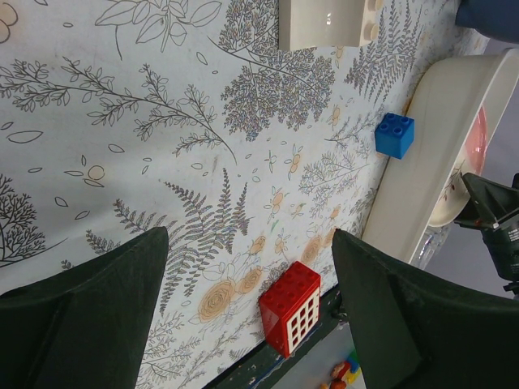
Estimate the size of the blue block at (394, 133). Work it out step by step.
Physical size ~ 4.8 cm
Edges: (387, 155), (400, 116)
Size in pixels = sqrt((400 - 387)**2 + (155 - 116)**2) = 41 px
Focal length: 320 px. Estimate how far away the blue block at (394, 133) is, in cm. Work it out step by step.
Distance = focal length * physical size / size in pixels = 320 * 4.8 / 41 = 37.5 cm
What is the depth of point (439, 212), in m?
0.518
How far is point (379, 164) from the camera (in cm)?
42.1
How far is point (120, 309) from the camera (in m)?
0.097
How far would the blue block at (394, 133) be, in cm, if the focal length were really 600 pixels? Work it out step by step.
Distance = focal length * physical size / size in pixels = 600 * 4.8 / 41 = 70.2 cm
